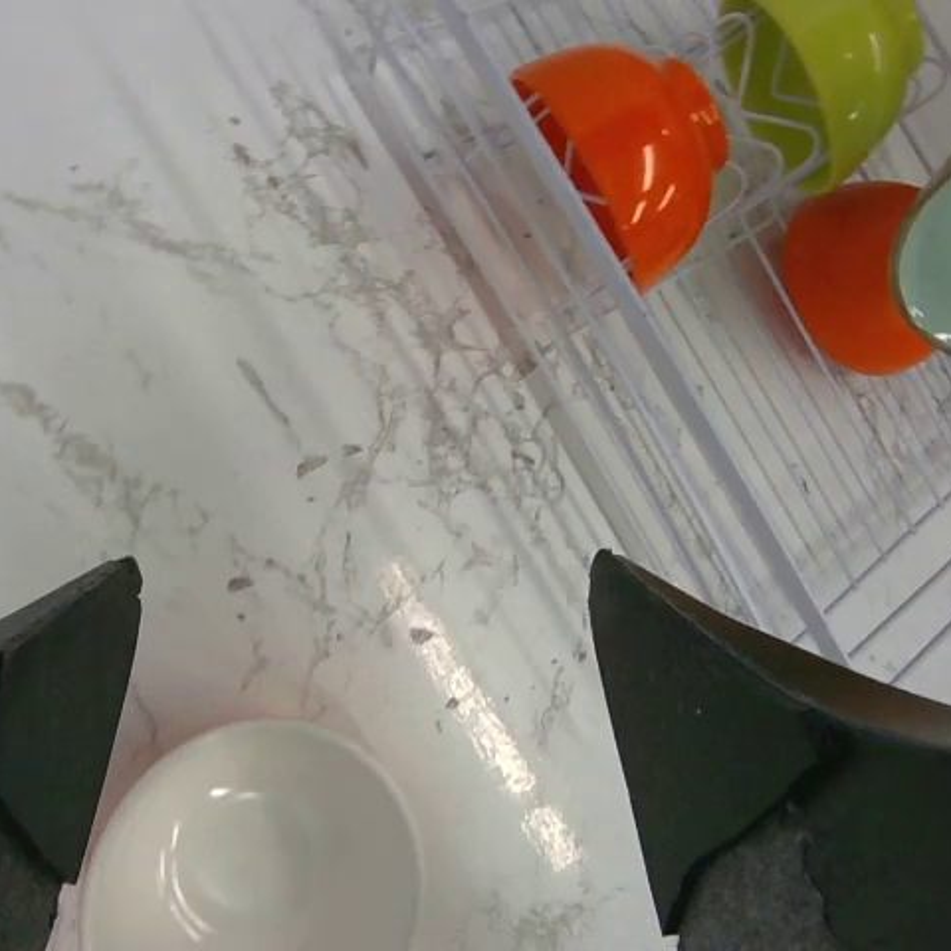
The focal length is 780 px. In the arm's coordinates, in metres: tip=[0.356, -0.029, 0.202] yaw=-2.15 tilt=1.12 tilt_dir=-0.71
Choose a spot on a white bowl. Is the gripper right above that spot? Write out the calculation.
White bowl: pixel (266, 837)
Where the gripper would land: (252, 617)
Offset right in the image ≈ 0.008 m
Offset up in the image ≈ -0.089 m
Image right, in the arm's axes = (cos(yaw), sin(yaw)) = (cos(-2.15), sin(-2.15)) = (-0.547, -0.837)
Image up, in the arm's axes = (-sin(yaw), cos(yaw)) = (0.837, -0.547)
Move = offset right × image right + offset up × image up = 0.008 × (-0.547, -0.837) + (-0.089) × (0.837, -0.547) = (-0.079, 0.042) m
Goal = tip + move = (0.356, -0.029) + (-0.079, 0.042) = (0.277, 0.013) m
Distance to move = √((-0.079)² + 0.042²) = 0.089 m
Lined up (within 0.02 m)? 0.089 ≥ 0.02, so no
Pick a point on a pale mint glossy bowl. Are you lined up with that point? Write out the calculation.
Pale mint glossy bowl: pixel (944, 256)
Where the gripper would land: (252, 617)
Offset right in the image ≈ 0.235 m
Offset up in the image ≈ 0.129 m
Image right, in the arm's axes = (cos(yaw), sin(yaw)) = (cos(-2.15), sin(-2.15)) = (-0.547, -0.837)
Image up, in the arm's axes = (-sin(yaw), cos(yaw)) = (0.837, -0.547)
Move = offset right × image right + offset up × image up = 0.235 × (-0.547, -0.837) + 0.129 × (0.837, -0.547) = (-0.021, -0.267) m
Goal = tip + move = (0.356, -0.029) + (-0.021, -0.267) = (0.335, -0.296) m
Distance to move = √((-0.021)² + (-0.267)²) = 0.268 m
Lined up (within 0.02 m)? 0.268 ≥ 0.02, so no
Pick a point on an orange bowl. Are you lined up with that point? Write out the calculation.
Orange bowl: pixel (631, 123)
Where the gripper would land: (252, 617)
Offset right in the image ≈ 0.125 m
Offset up in the image ≈ 0.183 m
Image right, in the arm's axes = (cos(yaw), sin(yaw)) = (cos(-2.15), sin(-2.15)) = (-0.547, -0.837)
Image up, in the arm's axes = (-sin(yaw), cos(yaw)) = (0.837, -0.547)
Move = offset right × image right + offset up × image up = 0.125 × (-0.547, -0.837) + 0.183 × (0.837, -0.547) = (0.085, -0.205) m
Goal = tip + move = (0.356, -0.029) + (0.085, -0.205) = (0.441, -0.234) m
Distance to move = √(0.085² + (-0.205)²) = 0.222 m
Lined up (within 0.02 m)? 0.222 ≥ 0.02, so no
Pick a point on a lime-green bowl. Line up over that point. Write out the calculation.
Lime-green bowl: pixel (829, 64)
Where the gripper would land: (252, 617)
Offset right in the image ≈ 0.235 m
Offset up in the image ≈ 0.240 m
Image right, in the arm's axes = (cos(yaw), sin(yaw)) = (cos(-2.15), sin(-2.15)) = (-0.547, -0.837)
Image up, in the arm's axes = (-sin(yaw), cos(yaw)) = (0.837, -0.547)
Move = offset right × image right + offset up × image up = 0.235 × (-0.547, -0.837) + 0.240 × (0.837, -0.547) = (0.072, -0.328) m
Goal = tip + move = (0.356, -0.029) + (0.072, -0.328) = (0.428, -0.357) m
Distance to move = √(0.072² + (-0.328)²) = 0.336 m
Lined up to begin with (within 0.02 m)? 0.336 ≥ 0.02, so no
